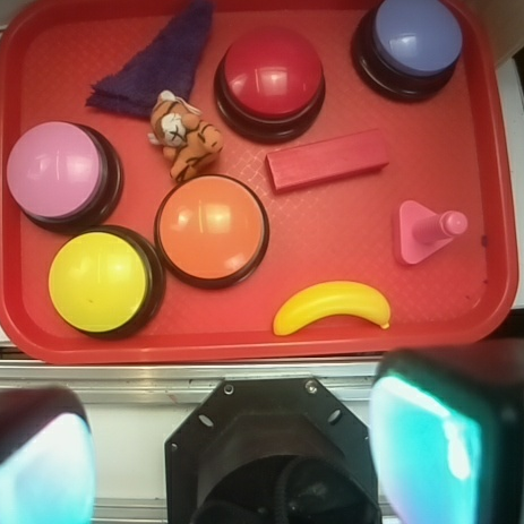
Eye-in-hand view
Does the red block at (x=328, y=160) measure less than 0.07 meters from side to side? yes
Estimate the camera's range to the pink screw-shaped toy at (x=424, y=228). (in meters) 0.263 meters
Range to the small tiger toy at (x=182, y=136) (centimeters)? 26.1 centimeters
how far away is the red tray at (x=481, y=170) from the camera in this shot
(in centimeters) 29.4 centimeters
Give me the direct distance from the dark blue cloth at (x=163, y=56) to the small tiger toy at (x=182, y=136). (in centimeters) 7.4 centimeters
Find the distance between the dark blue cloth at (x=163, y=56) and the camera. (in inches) 11.0 inches
